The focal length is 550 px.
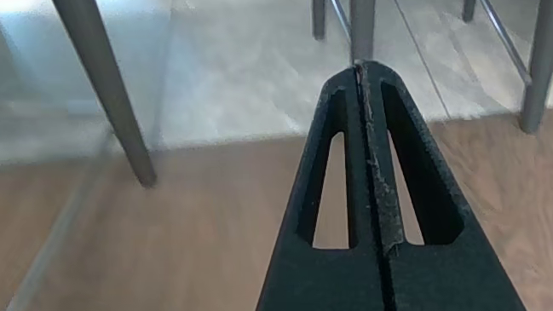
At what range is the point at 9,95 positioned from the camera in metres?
1.29

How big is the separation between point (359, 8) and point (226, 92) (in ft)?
1.53

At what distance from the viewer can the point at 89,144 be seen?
3.818 feet

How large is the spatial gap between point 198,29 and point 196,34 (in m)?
0.02

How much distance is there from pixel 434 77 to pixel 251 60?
435 millimetres

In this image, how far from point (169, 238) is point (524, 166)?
666 mm

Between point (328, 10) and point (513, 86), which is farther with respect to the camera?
point (328, 10)

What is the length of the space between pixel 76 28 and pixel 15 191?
1.447 ft

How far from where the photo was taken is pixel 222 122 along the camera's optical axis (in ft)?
3.86

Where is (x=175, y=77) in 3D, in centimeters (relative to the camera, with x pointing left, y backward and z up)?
(23.3, -129.6, 18.3)

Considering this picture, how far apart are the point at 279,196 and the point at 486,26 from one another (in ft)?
2.45

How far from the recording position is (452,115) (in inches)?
44.71

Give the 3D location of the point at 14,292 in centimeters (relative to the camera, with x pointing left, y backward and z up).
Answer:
(41.7, -93.5, -21.6)

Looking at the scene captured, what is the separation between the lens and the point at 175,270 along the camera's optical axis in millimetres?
937

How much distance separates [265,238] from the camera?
0.97 meters

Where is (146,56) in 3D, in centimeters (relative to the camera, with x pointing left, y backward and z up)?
(31.9, -136.7, 24.6)

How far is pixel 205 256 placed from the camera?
950 mm

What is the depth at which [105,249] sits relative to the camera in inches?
38.54

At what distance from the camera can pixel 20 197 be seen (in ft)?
3.53
